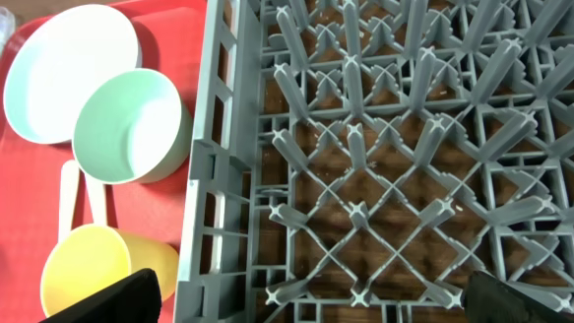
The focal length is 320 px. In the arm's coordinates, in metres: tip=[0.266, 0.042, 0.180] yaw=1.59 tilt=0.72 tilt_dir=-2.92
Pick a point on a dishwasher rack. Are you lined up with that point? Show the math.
Dishwasher rack: pixel (395, 140)
Spot straight below the gripper: (350, 269)
Gap right in the image: about 0.043 m
Gap up in the image: about 0.110 m
Image right, in the arm's axes = (cos(yaw), sin(yaw)) = (cos(1.59), sin(1.59)) = (-0.019, 1.000)
Image up, in the arm's axes = (-sin(yaw), cos(yaw)) = (-1.000, -0.019)
Move = gap right * image right + gap up * image up = 0.043 * (-0.019, 1.000) + 0.110 * (-1.000, -0.019) = (-0.111, 0.041) m
Target = tip + move = (0.266, 0.042) + (-0.111, 0.041) = (0.155, 0.083) m
Length of the move = sqrt((-0.111)^2 + 0.041^2) = 0.118 m
Lined up (within 0.02 m)? 0.118 >= 0.02, so no
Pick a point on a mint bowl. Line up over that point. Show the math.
Mint bowl: pixel (129, 125)
Spot straight below the gripper: (350, 269)
Gap right in the image: about -0.240 m
Gap up in the image: about 0.148 m
Image right, in the arm's axes = (cos(yaw), sin(yaw)) = (cos(1.59), sin(1.59)) = (-0.019, 1.000)
Image up, in the arm's axes = (-sin(yaw), cos(yaw)) = (-1.000, -0.019)
Move = gap right * image right + gap up * image up = -0.240 * (-0.019, 1.000) + 0.148 * (-1.000, -0.019) = (-0.143, -0.243) m
Target = tip + move = (0.266, 0.042) + (-0.143, -0.243) = (0.123, -0.201) m
Length of the move = sqrt((-0.143)^2 + (-0.243)^2) = 0.282 m
Lined up before moving (within 0.02 m)? 0.282 >= 0.02, so no
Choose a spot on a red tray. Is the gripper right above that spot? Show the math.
Red tray: pixel (29, 189)
Spot straight below the gripper: (350, 269)
Gap right in the image: about -0.367 m
Gap up in the image: about 0.080 m
Image right, in the arm's axes = (cos(yaw), sin(yaw)) = (cos(1.59), sin(1.59)) = (-0.019, 1.000)
Image up, in the arm's axes = (-sin(yaw), cos(yaw)) = (-1.000, -0.019)
Move = gap right * image right + gap up * image up = -0.367 * (-0.019, 1.000) + 0.080 * (-1.000, -0.019) = (-0.073, -0.369) m
Target = tip + move = (0.266, 0.042) + (-0.073, -0.369) = (0.193, -0.327) m
Length of the move = sqrt((-0.073)^2 + (-0.369)^2) = 0.376 m
Lined up (within 0.02 m)? 0.376 >= 0.02, so no
